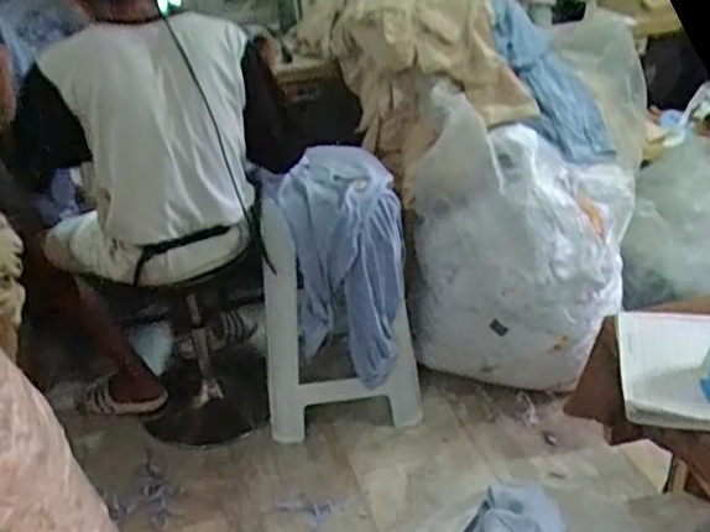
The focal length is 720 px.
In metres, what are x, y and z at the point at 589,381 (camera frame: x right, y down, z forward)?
(0.249, 0.123, 0.766)

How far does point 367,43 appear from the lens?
2.010 meters

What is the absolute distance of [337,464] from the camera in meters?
1.754

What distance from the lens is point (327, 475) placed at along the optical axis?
1.741 meters

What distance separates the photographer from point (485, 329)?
1809 millimetres

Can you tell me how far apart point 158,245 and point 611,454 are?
1168 millimetres

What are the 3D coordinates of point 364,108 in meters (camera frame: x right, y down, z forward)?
(0.027, -0.463, 2.114)

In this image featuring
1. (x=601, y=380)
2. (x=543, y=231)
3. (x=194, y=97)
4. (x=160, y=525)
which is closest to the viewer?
(x=601, y=380)

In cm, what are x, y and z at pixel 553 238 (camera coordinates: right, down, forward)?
(48.5, -6.8, 175.8)

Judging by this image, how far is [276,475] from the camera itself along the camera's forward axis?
1.756 metres

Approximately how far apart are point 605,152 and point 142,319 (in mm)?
1438

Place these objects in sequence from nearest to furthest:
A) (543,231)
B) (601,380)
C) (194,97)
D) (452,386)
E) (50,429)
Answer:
1. (601,380)
2. (50,429)
3. (194,97)
4. (543,231)
5. (452,386)

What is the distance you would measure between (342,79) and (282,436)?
100.6cm

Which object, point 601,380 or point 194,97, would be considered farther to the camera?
point 194,97

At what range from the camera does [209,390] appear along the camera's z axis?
74.92 inches

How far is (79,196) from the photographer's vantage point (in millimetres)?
1823

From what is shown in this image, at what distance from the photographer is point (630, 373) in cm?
65.0

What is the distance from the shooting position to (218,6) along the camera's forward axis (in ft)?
7.933

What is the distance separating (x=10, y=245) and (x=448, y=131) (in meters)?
1.082

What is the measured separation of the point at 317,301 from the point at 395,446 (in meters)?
0.433

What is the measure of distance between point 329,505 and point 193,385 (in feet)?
1.707

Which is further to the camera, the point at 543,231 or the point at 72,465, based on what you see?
the point at 543,231

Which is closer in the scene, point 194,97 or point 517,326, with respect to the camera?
point 194,97
